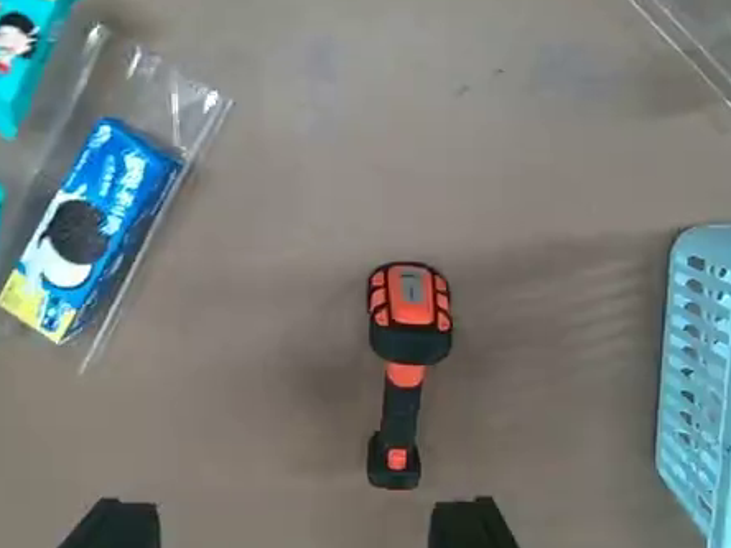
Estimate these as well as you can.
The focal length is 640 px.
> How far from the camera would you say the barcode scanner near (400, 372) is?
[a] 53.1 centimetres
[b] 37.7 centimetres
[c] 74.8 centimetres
[a]
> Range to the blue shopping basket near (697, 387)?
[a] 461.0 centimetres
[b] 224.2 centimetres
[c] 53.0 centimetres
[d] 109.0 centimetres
[c]
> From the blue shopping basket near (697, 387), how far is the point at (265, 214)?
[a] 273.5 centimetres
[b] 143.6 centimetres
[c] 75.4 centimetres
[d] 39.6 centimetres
[d]
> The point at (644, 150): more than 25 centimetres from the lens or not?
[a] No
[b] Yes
[b]
